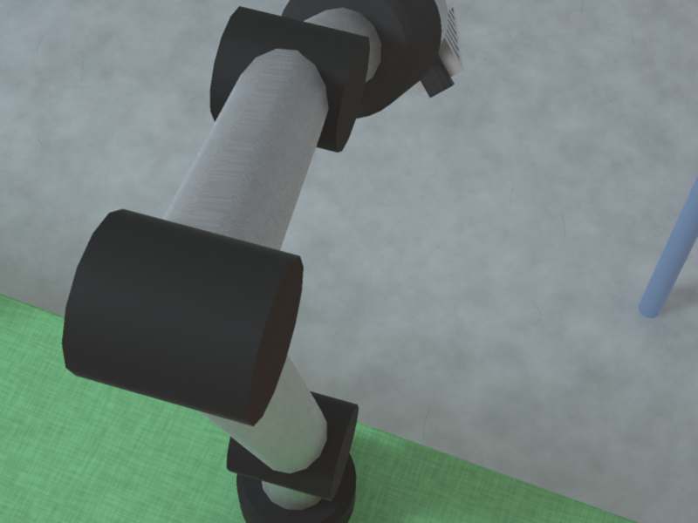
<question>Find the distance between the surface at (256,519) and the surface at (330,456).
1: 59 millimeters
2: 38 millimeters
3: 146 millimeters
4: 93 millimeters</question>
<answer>4</answer>
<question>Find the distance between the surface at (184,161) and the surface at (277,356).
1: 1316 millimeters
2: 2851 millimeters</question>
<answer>1</answer>
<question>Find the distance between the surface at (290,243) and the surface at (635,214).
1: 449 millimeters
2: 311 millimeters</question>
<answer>1</answer>
